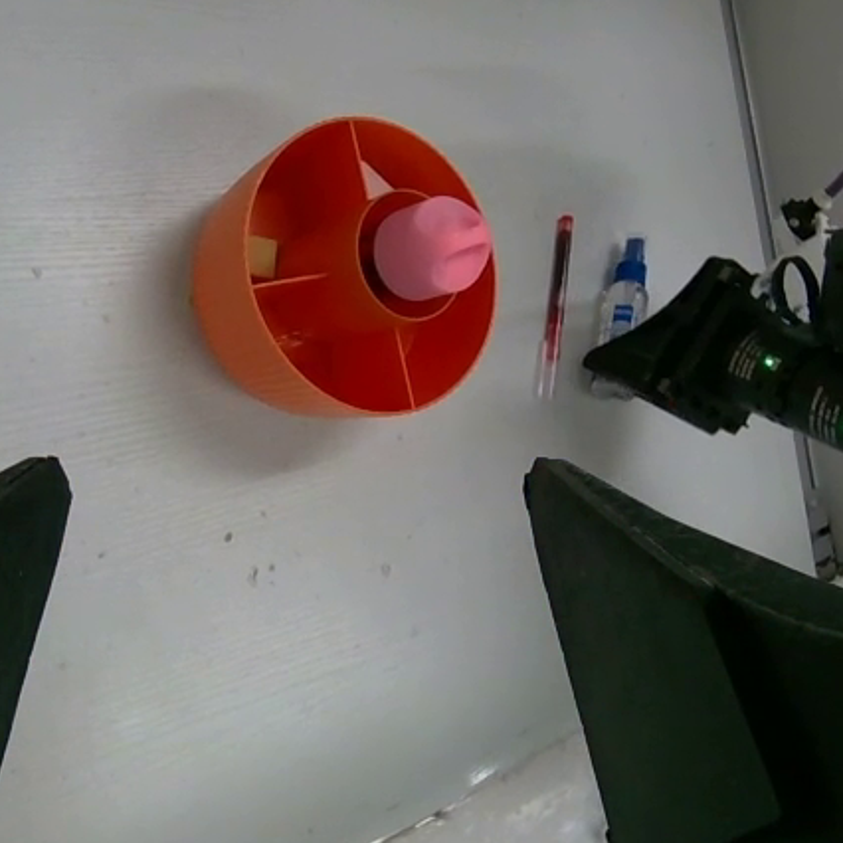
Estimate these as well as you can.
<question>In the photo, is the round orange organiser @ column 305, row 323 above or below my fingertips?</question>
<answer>In the photo, the round orange organiser @ column 305, row 323 is above the fingertips.</answer>
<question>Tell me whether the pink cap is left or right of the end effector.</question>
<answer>To line up with the pink cap, the gripper must shift right.</answer>
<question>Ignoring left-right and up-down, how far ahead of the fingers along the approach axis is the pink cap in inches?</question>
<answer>Moving straight along its axis, the tool tip reaches the level of the pink cap after 6.7 inches.</answer>
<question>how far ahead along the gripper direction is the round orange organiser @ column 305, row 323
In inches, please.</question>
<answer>The round orange organiser lies ahead of the gripper tips, along the gripper axis, by 8.0 inches.</answer>
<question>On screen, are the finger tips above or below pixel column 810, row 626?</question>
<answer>The finger tips appear above pixel column 810, row 626 in the photo.</answer>
